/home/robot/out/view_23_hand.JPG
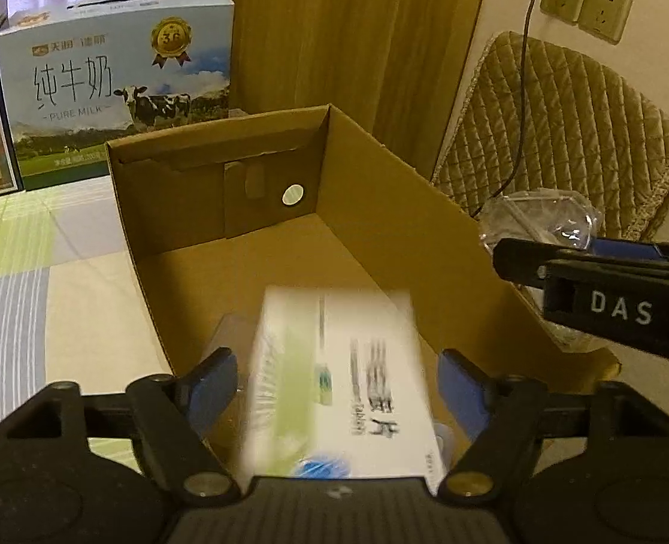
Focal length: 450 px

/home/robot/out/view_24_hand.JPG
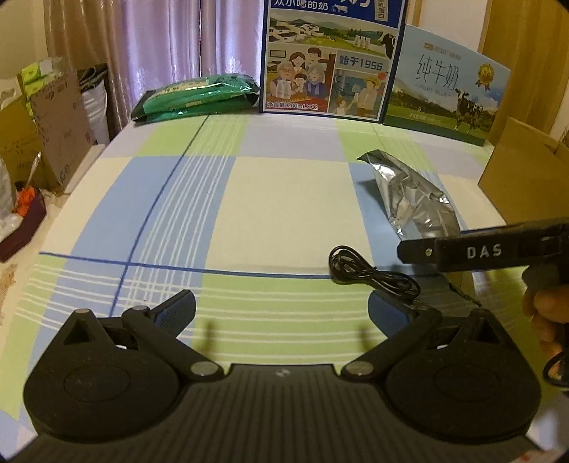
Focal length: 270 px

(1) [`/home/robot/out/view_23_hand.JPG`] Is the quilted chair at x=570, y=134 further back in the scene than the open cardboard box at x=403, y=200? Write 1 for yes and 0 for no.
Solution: 1
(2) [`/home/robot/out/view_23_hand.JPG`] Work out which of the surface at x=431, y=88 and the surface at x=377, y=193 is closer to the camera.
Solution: the surface at x=377, y=193
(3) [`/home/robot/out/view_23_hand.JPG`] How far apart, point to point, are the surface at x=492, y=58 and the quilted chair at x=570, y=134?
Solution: around 0.206 m
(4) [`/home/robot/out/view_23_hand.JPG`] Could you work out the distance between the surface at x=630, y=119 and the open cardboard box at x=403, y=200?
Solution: around 0.427 m
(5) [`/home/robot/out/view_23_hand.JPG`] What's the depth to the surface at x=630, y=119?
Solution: around 0.509 m
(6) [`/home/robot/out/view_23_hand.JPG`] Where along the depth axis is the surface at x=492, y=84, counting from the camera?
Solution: around 0.706 m
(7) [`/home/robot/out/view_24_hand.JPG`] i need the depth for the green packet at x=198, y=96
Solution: around 0.384 m
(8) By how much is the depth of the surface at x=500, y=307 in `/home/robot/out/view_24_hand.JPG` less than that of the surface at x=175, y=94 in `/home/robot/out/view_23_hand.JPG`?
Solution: 0.270 m
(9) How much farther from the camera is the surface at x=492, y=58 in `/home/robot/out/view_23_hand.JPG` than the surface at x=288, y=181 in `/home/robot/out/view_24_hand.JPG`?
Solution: 0.392 m
